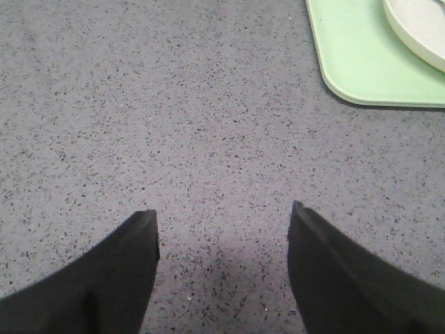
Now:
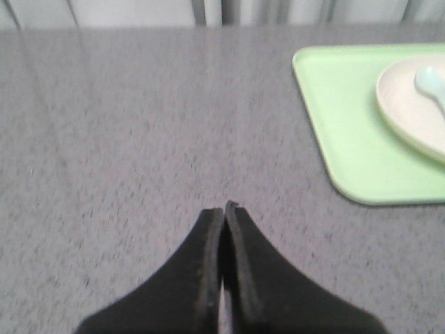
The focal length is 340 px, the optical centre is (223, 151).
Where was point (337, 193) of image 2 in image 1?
[327, 91]
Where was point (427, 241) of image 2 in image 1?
[408, 142]
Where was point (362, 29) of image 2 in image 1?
out of view
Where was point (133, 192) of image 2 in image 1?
[112, 76]
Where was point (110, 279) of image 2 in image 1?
[88, 158]
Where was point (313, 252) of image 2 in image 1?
[295, 146]
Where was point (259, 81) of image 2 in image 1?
out of view
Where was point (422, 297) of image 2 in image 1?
[395, 191]
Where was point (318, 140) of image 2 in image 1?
[314, 35]
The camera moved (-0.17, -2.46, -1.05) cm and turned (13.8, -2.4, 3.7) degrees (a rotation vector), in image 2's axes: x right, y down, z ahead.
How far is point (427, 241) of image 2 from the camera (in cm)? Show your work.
Match in image 1: (408, 142)
Lens distortion: small
With the camera's turn undone = (408, 142) rotated by (-13.8, 2.4, -3.7) degrees = (432, 213)
Shift in y = 213 - 241 = -28 px
Pixels from centre = 213 - 151 = 62 px
Depth = (focal length · move down - pixels from centre · move ahead) / shift = (340 · (-2.46) - 62 · (-1.05)) / (-28) = (-836.4 - (-65.1)) / (-28) = -771.3 / (-28) = 27.5 cm
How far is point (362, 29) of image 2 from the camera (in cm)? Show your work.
Match in image 1: out of view, so can't triangulate
Depth by eye ≈ 57.6 cm
